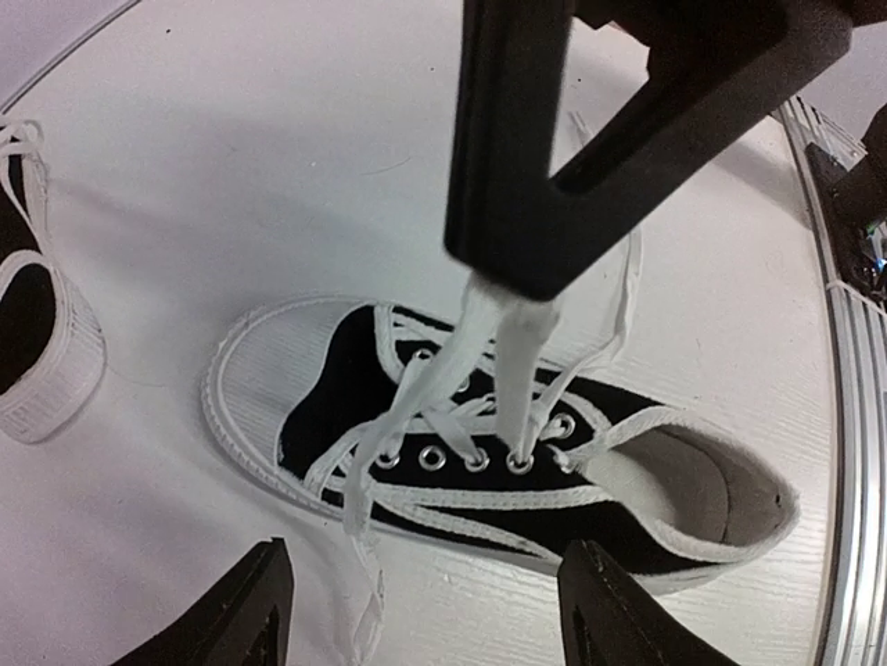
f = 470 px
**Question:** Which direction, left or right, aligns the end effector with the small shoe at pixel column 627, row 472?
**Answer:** Right.

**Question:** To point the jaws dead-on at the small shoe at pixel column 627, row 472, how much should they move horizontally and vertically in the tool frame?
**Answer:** 82mm right, then 48mm down.

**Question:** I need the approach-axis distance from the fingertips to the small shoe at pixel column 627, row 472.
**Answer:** 76mm.

